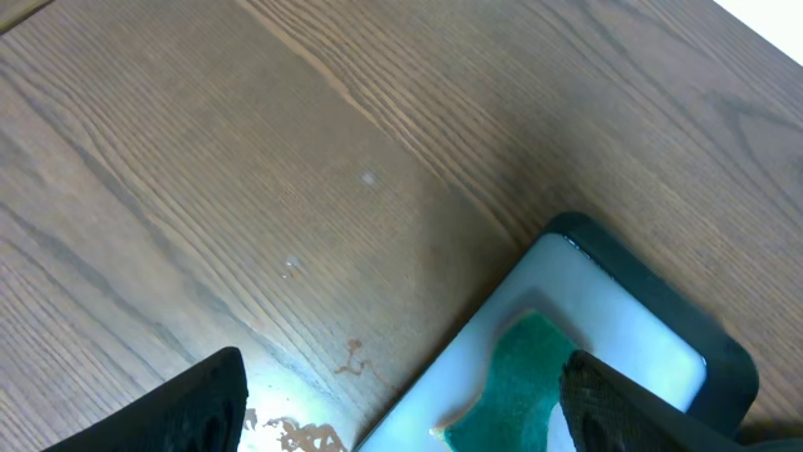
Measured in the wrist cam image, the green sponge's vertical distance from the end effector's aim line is 7 in down.
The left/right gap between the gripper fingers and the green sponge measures 3 in right.
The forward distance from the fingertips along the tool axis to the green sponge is 5 in.
